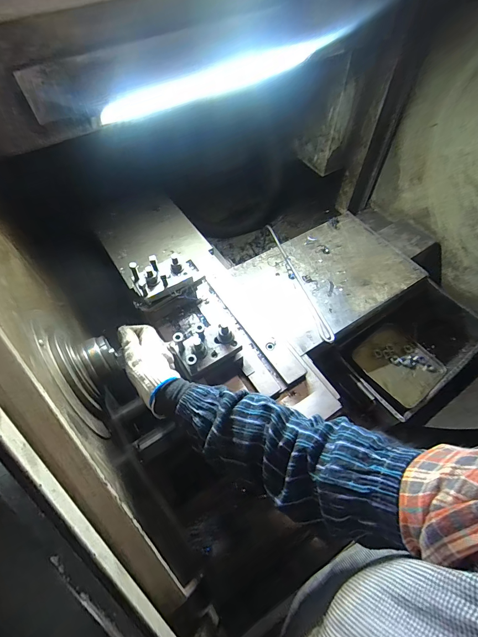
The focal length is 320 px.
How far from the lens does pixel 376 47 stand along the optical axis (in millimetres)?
716

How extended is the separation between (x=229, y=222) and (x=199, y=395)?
90.0 cm

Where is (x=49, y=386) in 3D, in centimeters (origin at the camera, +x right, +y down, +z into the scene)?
(-22.5, 8.0, 38.2)

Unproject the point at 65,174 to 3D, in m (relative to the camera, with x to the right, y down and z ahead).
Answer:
(-0.405, -0.337, 0.750)

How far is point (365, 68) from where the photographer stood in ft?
2.504

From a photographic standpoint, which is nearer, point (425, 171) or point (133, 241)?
point (133, 241)

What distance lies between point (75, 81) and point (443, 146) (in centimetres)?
86.1

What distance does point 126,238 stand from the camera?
0.763 metres

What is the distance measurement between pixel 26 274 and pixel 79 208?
325 mm

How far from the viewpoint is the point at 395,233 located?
94.7 cm

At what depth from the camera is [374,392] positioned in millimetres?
756

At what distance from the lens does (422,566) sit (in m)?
0.217

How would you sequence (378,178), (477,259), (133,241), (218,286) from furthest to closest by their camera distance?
(378,178)
(477,259)
(133,241)
(218,286)

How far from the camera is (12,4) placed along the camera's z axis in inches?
12.95

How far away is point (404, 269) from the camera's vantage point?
81.9cm

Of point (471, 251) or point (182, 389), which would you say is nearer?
point (182, 389)

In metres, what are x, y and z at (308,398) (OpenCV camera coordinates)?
(0.125, 0.144, 0.580)

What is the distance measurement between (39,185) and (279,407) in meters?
0.728

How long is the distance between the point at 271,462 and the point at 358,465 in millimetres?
105

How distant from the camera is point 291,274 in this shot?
0.801m

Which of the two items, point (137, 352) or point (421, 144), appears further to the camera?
point (421, 144)

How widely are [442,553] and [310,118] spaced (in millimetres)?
972

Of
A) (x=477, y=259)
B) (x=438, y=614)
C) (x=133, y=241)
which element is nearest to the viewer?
(x=438, y=614)
